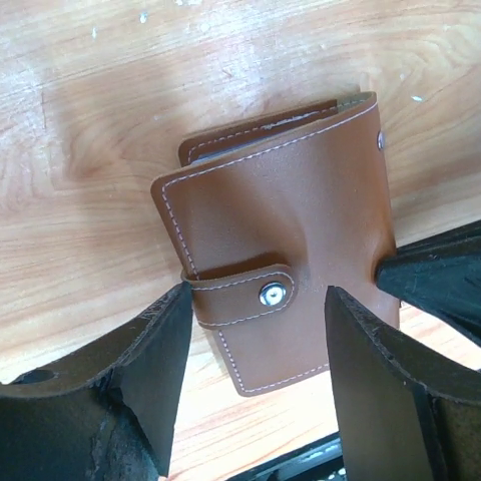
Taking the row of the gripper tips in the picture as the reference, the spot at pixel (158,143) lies above it.
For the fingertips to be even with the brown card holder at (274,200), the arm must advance 2 cm.
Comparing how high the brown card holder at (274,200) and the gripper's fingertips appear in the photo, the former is higher.
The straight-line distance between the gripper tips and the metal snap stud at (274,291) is 1 cm.
